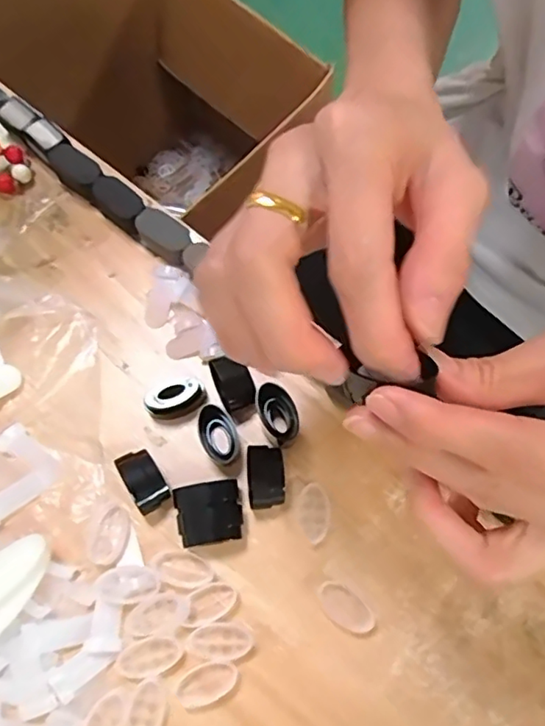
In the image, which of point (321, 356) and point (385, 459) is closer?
point (321, 356)

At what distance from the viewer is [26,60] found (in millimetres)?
853

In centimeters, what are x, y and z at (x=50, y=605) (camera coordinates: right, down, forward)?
(-11.4, 12.6, 30.0)

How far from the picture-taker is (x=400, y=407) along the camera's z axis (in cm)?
17.3

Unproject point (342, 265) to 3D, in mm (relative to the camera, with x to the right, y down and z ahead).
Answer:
(21, -28, 169)

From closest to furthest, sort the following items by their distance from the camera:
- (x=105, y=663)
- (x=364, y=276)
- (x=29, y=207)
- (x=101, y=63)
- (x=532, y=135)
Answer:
1. (x=364, y=276)
2. (x=532, y=135)
3. (x=105, y=663)
4. (x=29, y=207)
5. (x=101, y=63)

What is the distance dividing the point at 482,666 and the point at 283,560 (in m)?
0.116

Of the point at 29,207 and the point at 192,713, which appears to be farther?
the point at 29,207

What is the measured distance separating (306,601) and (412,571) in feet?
0.197

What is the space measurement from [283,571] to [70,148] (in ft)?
0.964

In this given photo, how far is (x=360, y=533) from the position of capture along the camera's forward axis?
0.309 metres

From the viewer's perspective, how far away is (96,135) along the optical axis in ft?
3.353

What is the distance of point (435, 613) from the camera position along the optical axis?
0.293m

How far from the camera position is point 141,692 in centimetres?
28.2

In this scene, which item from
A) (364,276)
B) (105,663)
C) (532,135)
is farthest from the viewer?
(105,663)

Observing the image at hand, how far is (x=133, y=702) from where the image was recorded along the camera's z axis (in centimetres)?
28.1

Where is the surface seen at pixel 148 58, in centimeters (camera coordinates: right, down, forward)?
(-20.7, -51.9, 101.7)

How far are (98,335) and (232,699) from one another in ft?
0.713

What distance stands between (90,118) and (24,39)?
160mm

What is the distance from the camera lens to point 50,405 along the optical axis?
1.115 ft

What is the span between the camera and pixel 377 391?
17.8cm

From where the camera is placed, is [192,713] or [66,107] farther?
[66,107]

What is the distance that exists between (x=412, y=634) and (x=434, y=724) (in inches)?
1.66
